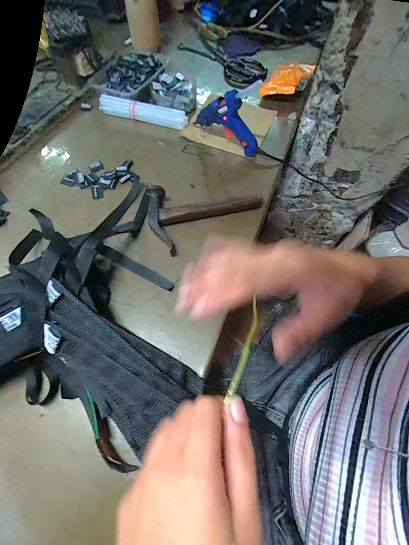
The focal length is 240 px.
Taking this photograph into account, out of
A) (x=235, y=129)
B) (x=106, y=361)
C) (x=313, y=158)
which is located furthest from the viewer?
(x=313, y=158)

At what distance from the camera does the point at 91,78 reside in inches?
21.24

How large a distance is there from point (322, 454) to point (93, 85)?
73.6 centimetres

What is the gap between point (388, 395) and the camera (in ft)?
0.621

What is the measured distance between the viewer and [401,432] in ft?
0.550

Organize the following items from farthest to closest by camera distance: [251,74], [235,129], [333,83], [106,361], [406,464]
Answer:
1. [251,74]
2. [235,129]
3. [333,83]
4. [106,361]
5. [406,464]

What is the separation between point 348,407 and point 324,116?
0.463 meters

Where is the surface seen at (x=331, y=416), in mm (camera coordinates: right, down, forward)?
(116, 132, 223)

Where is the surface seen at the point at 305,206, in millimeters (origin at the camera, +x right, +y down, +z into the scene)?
(242, -159, 587)

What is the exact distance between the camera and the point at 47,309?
0.256 metres

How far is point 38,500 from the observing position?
24.9 centimetres

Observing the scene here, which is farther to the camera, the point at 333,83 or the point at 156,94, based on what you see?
the point at 156,94

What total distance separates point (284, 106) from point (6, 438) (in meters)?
0.711

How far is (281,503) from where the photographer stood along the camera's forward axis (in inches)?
12.80

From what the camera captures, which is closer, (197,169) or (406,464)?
(406,464)

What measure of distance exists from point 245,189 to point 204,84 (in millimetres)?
422

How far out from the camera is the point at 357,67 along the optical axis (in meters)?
0.335

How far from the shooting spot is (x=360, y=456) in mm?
182

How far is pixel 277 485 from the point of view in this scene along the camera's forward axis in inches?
13.24

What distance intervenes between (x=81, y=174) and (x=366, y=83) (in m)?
0.480

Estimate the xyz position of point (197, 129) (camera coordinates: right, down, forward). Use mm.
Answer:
(-14, -293, 501)

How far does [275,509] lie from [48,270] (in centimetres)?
42.0

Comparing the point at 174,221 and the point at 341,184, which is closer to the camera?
the point at 174,221
